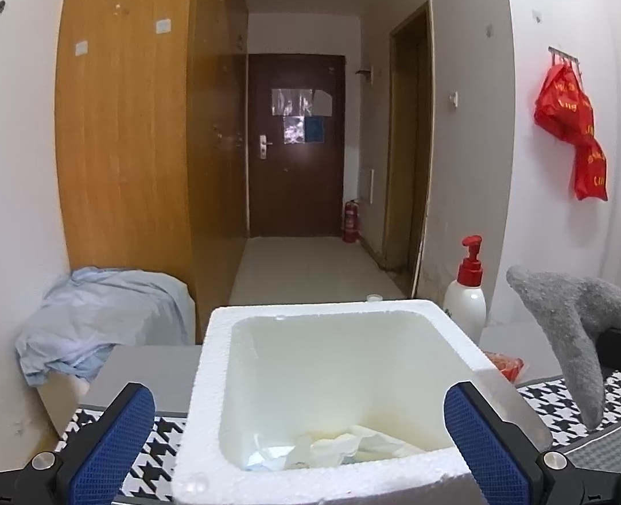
Which is nearest the camera out of the spot at (x=349, y=252) and the spot at (x=517, y=241)?

the spot at (x=517, y=241)

What's the camera's distance to the spot at (x=291, y=95)? Spell it out.

twelve feet

I want to know how far the spot at (x=476, y=115) is from the camera. Spell it out.

five feet

Camera distance of the spot at (x=2, y=243)? Spell it out.

three feet

When you look at this picture and think about how far things are from the camera, which would you say is nearer, the spot at (x=280, y=138) or the spot at (x=398, y=336)?

the spot at (x=398, y=336)

Between the spot at (x=517, y=241) and the spot at (x=476, y=115), what's the distance? Spell it out.

two feet

What is the direct line distance between the spot at (x=291, y=95) and the spot at (x=398, y=336)? Spell it out.

twelve feet

